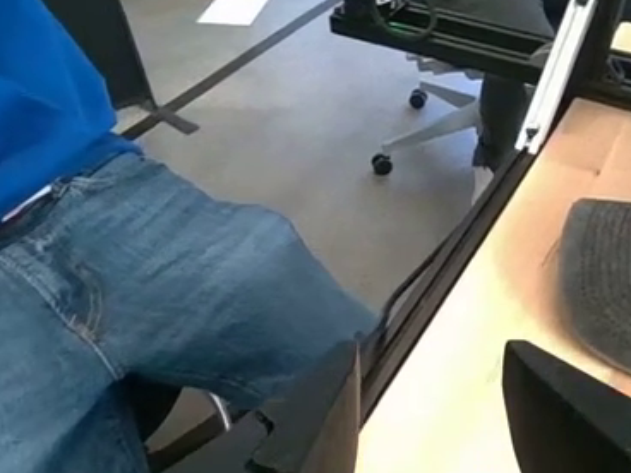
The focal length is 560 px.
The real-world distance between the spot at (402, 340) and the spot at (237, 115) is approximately 192 cm.
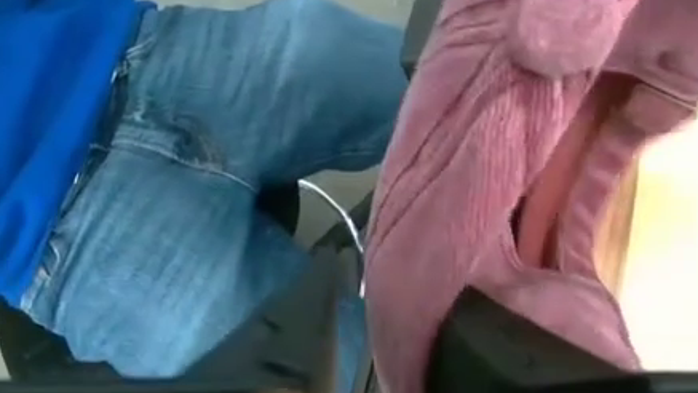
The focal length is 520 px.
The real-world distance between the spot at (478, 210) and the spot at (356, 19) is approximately 53 cm.
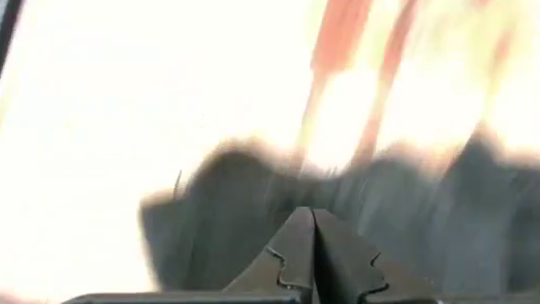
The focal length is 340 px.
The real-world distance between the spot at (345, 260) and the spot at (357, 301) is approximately 1 cm.
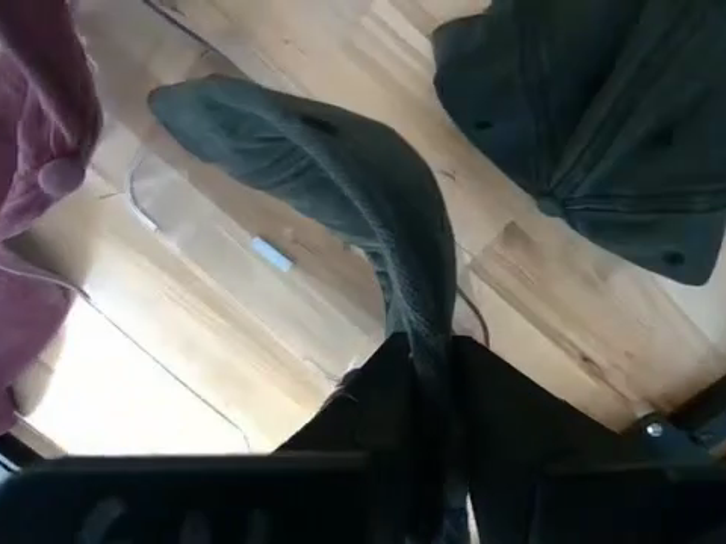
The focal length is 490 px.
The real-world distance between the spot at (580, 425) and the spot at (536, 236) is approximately 27 cm.
